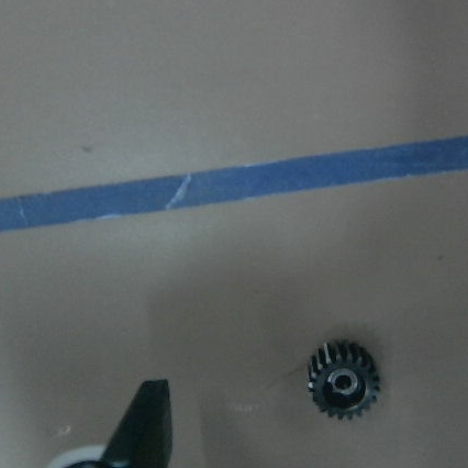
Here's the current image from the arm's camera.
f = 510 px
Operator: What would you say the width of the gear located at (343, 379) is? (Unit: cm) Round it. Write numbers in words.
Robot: Two centimetres
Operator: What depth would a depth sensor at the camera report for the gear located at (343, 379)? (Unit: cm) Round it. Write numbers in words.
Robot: Sixteen centimetres
